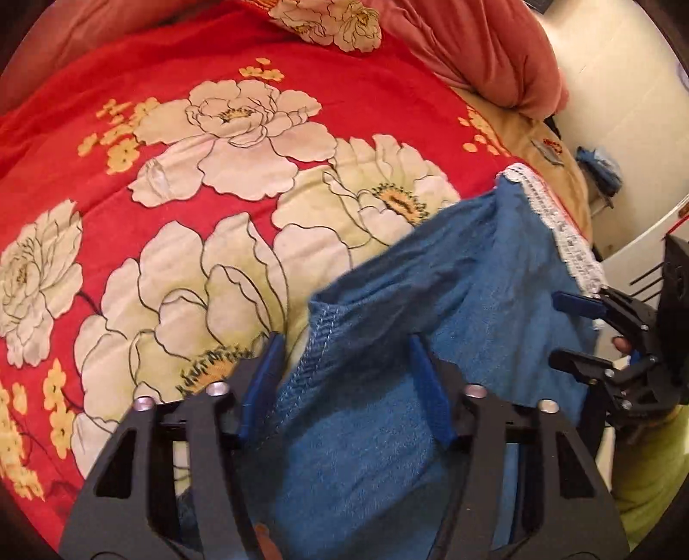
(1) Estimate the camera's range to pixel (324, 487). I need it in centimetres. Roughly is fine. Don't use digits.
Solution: eight centimetres
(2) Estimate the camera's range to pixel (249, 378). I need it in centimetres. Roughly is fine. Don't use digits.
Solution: eight centimetres
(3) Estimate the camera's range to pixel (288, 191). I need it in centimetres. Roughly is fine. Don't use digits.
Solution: fifteen centimetres
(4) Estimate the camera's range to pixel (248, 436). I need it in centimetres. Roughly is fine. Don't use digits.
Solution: six centimetres
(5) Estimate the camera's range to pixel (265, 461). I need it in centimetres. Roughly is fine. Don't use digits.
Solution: eight centimetres
